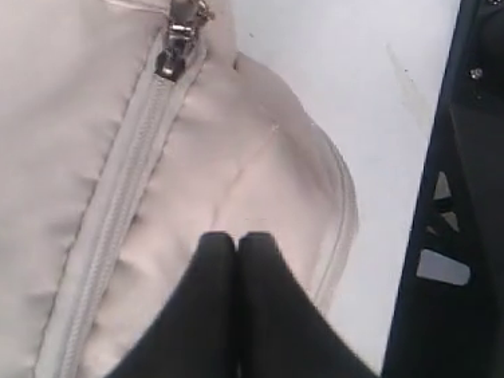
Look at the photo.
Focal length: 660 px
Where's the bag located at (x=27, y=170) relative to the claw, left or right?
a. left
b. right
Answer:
a.
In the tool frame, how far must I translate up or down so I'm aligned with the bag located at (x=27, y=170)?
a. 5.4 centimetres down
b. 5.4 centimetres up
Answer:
a.
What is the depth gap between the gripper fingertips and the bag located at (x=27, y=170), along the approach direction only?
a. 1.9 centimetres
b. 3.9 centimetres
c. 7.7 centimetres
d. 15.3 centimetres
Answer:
d.
